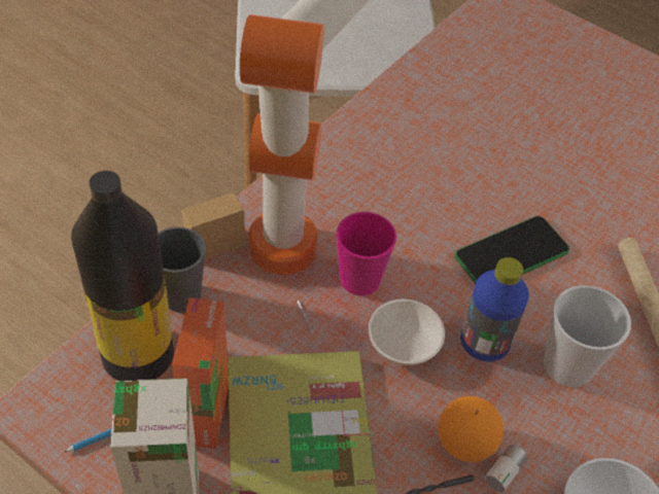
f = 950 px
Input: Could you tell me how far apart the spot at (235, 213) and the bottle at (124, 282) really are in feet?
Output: 0.9
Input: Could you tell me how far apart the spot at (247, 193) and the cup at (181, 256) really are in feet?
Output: 0.6
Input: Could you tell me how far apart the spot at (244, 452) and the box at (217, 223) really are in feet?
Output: 1.0
